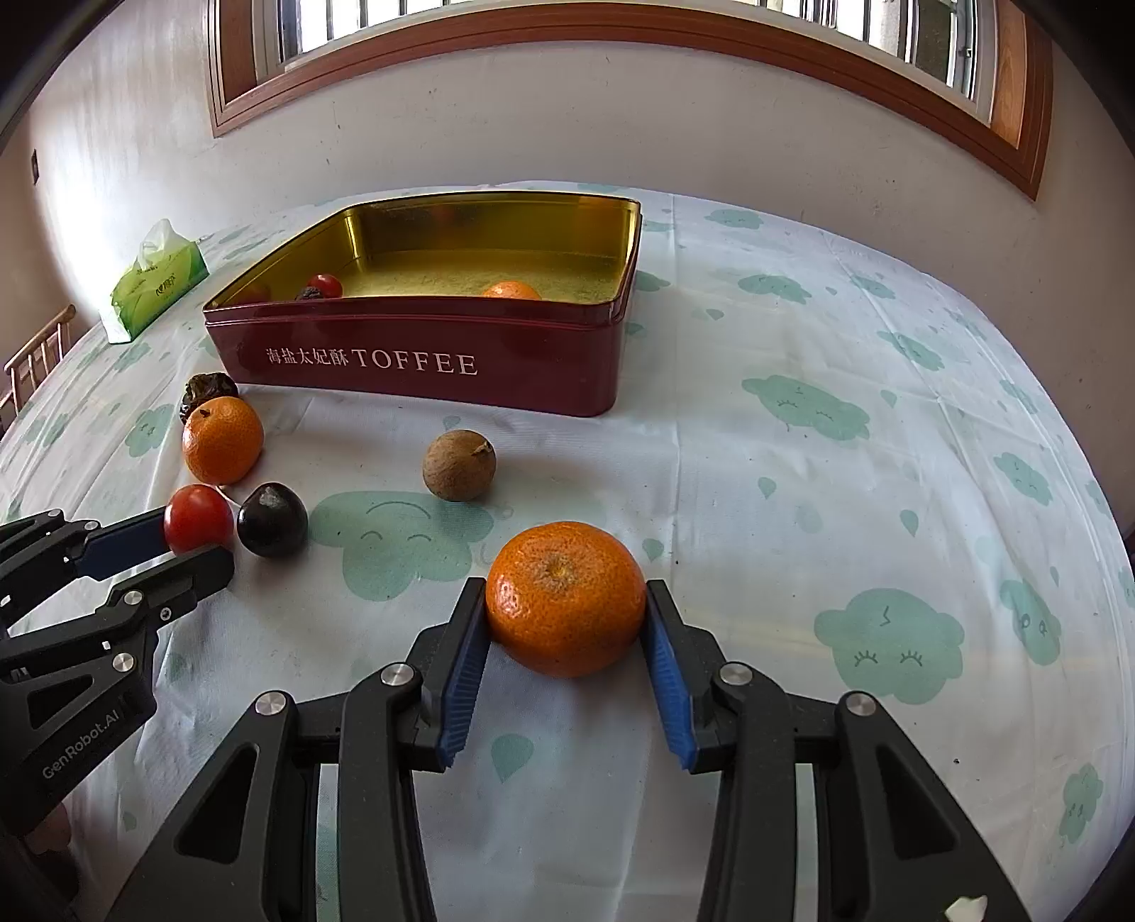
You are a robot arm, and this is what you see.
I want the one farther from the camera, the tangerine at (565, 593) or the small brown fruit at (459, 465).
The small brown fruit
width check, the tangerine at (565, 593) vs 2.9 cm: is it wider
Yep
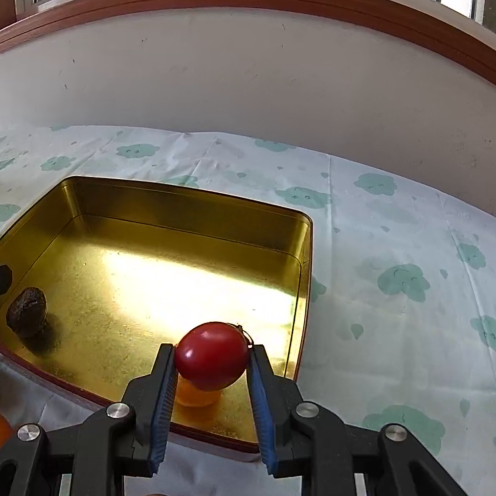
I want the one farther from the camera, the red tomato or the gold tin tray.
The gold tin tray
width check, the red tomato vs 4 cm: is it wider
Nope
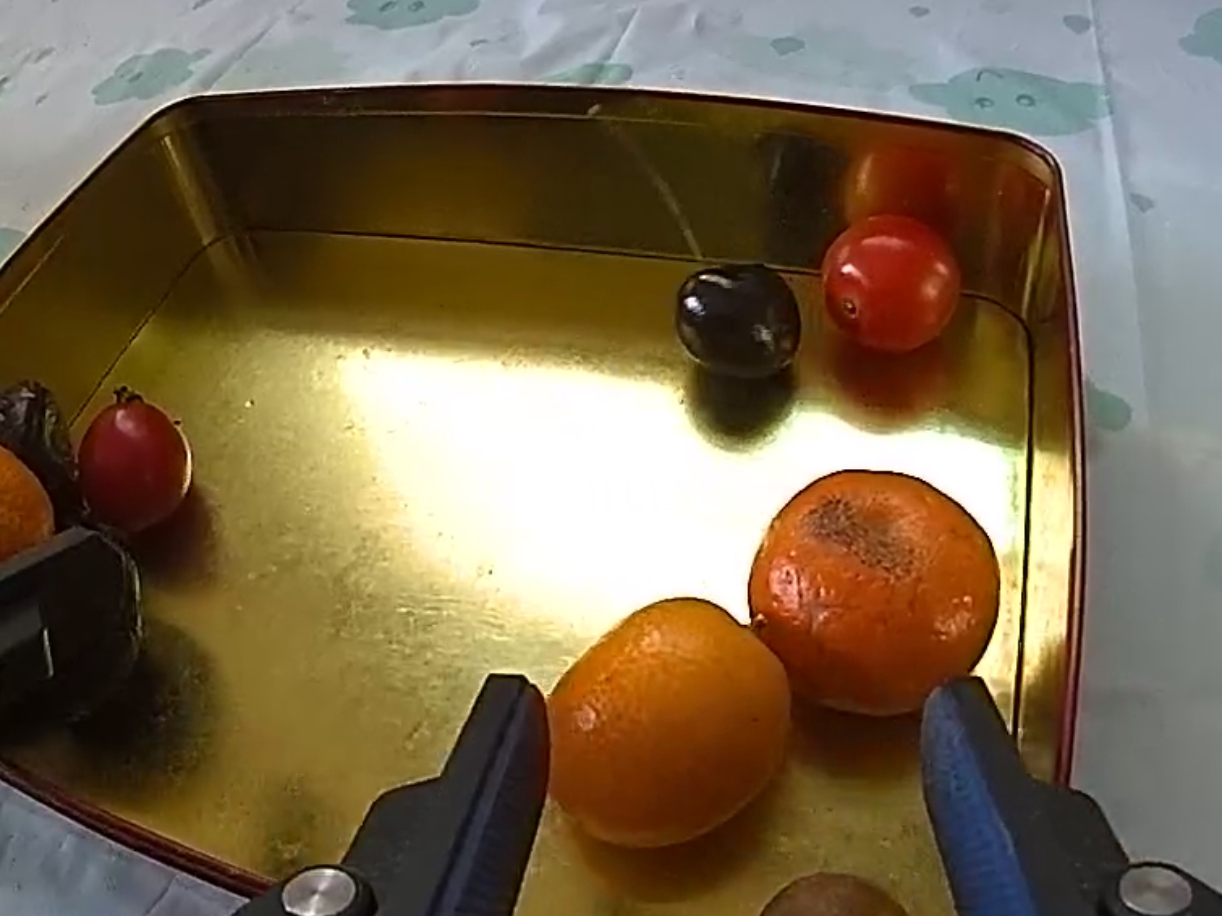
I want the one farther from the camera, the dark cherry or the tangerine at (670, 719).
The dark cherry
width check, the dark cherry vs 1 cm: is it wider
Yep
